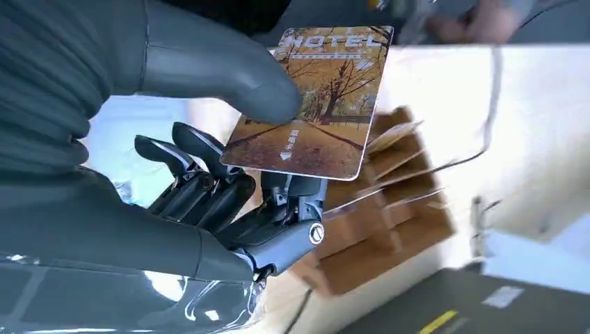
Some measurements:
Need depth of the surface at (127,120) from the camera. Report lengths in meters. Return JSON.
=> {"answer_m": 0.282}
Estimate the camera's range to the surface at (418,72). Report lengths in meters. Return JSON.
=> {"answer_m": 0.467}
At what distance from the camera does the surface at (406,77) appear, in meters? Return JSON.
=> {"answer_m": 0.456}
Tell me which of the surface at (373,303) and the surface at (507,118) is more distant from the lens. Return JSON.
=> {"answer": "surface at (507,118)"}
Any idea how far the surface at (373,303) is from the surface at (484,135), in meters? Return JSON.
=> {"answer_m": 0.394}
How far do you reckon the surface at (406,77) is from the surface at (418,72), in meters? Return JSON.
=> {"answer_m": 0.028}
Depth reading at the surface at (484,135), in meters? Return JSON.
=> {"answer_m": 0.598}
